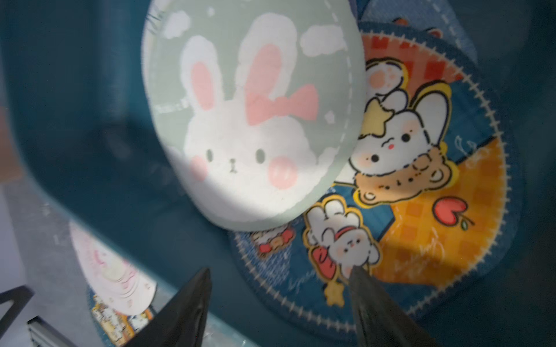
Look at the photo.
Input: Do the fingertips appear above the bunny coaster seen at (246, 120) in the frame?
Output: No.
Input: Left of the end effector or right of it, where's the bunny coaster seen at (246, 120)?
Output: Left.
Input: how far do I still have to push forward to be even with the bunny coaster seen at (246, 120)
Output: 2.5 in.
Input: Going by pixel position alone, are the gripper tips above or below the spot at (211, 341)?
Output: Above.
